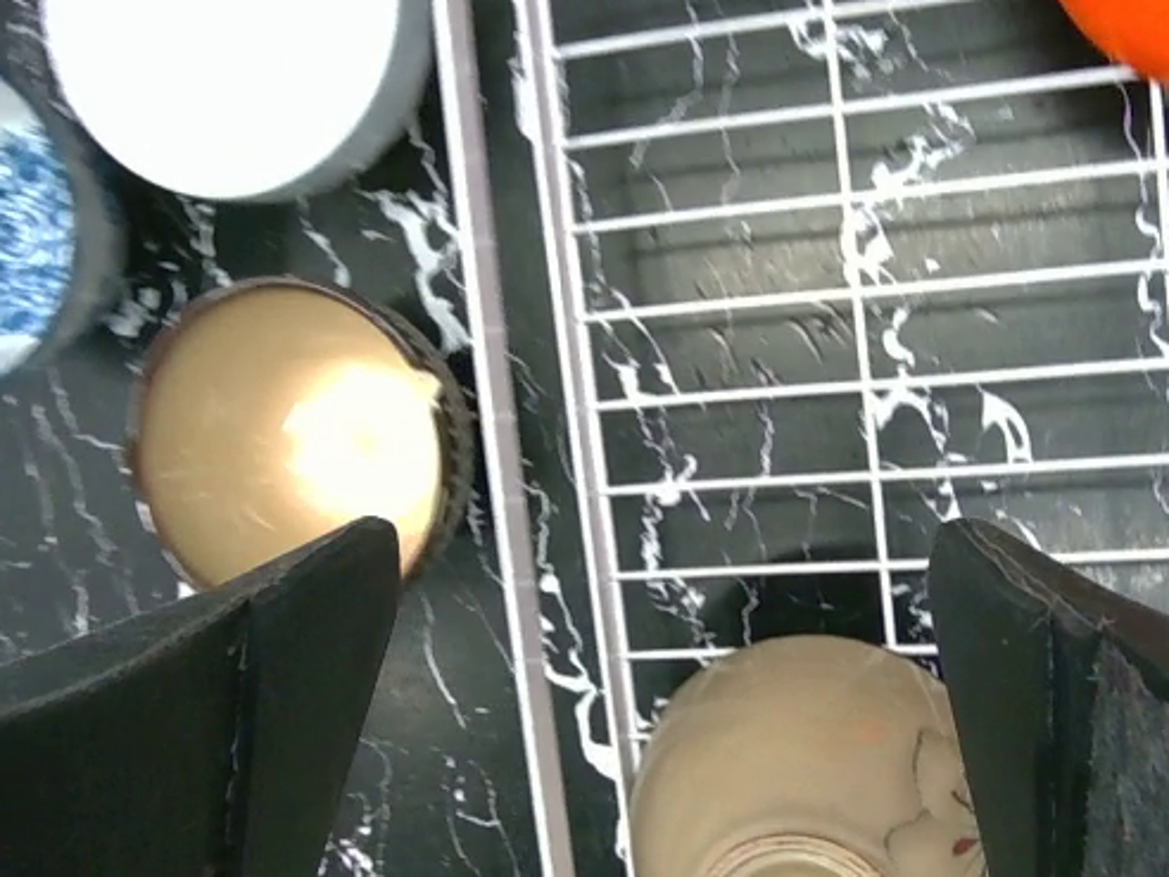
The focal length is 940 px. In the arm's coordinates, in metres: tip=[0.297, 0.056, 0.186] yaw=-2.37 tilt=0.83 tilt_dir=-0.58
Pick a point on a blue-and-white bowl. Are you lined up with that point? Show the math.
Blue-and-white bowl: at (39, 248)
Where the gripper would land if lowered straight down: (795, 442)
Gap right in the image ≈ -0.290 m
Gap up in the image ≈ 0.069 m
Image right, in the arm's axes = (cos(yaw), sin(yaw)) = (cos(-2.37), sin(-2.37)) = (-0.717, -0.697)
Image up, in the arm's axes = (-sin(yaw), cos(yaw)) = (0.697, -0.717)
Move = gap right × image right + gap up × image up = -0.290 × (-0.717, -0.697) + 0.069 × (0.697, -0.717) = (0.256, 0.153) m
Target = tip + move = (0.297, 0.056) + (0.256, 0.153) = (0.553, 0.209) m
Length of the move = √(0.256² + 0.153²) = 0.298 m
Lined up (within 0.02 m)? 0.298 ≥ 0.02, so no
